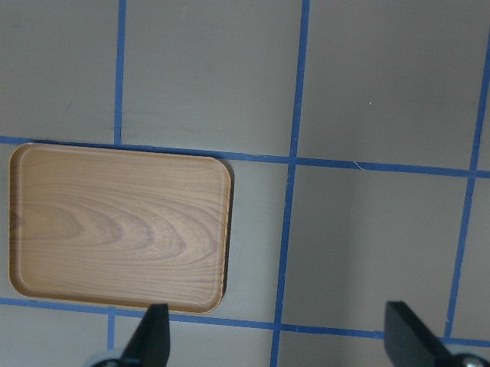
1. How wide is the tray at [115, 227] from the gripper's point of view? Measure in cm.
~31.1 cm
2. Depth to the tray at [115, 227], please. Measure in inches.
~19.8 in
